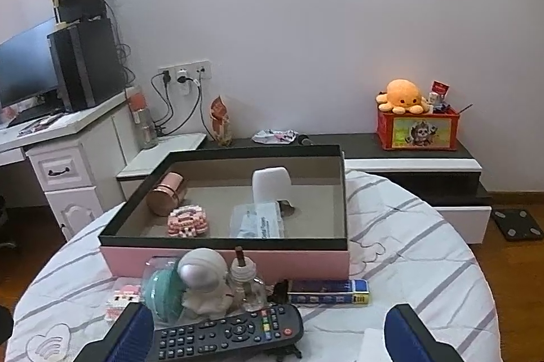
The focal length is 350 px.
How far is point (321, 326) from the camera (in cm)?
30.8
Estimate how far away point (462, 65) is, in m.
1.283
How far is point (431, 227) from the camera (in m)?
0.407
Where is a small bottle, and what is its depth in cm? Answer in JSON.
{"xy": [246, 280], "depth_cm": 31.8}
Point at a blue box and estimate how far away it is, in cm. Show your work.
Location: (328, 291)
Endpoints: (287, 293), (369, 291)
Size in pixels = √((369 - 287)² + (293 - 291)²) = 82 px
Actual size ≈ 8.1 cm
Distance from the camera = focal length · actual size / size in pixels = 350 · 8.1 / 82 = 34.6 cm
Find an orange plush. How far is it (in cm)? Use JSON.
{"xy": [406, 94], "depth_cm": 122.2}
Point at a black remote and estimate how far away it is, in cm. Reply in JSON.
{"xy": [224, 335], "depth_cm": 29.1}
